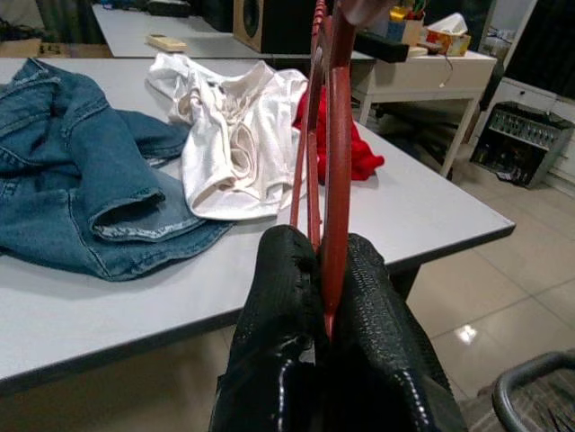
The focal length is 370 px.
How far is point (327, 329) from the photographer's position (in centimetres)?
6.5

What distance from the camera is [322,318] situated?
65mm

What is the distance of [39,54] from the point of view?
50.07 inches

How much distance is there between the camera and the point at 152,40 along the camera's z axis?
893 millimetres

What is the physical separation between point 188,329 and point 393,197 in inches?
10.92

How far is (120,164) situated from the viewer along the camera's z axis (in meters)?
0.320

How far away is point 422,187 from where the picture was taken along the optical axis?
0.447 m

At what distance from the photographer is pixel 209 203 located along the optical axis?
333 millimetres

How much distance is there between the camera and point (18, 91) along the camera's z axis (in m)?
0.367

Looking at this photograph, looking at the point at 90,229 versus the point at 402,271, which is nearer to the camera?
the point at 90,229

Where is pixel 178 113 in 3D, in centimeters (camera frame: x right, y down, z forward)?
(-14.6, -13.4, 49.2)

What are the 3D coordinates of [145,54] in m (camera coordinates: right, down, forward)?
(-0.320, -0.359, 0.822)

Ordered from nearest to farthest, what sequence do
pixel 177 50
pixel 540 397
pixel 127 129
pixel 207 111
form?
pixel 127 129 < pixel 207 111 < pixel 540 397 < pixel 177 50

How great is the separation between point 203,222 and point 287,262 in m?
0.261

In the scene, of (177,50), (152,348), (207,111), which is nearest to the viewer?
(152,348)

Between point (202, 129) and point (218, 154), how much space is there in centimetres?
8.0

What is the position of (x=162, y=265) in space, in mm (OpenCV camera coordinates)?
(-95, 40, 277)

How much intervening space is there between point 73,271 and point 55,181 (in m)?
0.117

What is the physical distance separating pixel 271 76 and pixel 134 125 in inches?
7.18

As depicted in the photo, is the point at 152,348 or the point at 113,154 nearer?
the point at 152,348

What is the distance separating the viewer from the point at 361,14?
5.6 cm

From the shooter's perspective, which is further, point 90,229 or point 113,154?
point 113,154

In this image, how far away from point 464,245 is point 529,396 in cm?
35.8
